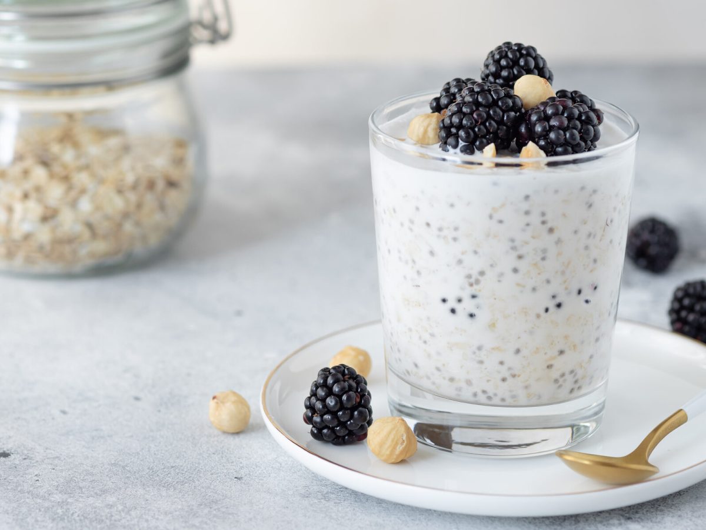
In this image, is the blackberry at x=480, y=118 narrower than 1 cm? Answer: no
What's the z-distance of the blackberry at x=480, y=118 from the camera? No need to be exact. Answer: 40 cm
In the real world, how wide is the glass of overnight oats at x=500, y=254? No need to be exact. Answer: 7 cm
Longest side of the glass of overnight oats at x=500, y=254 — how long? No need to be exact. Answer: 12 cm
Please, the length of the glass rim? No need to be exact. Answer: 8 cm
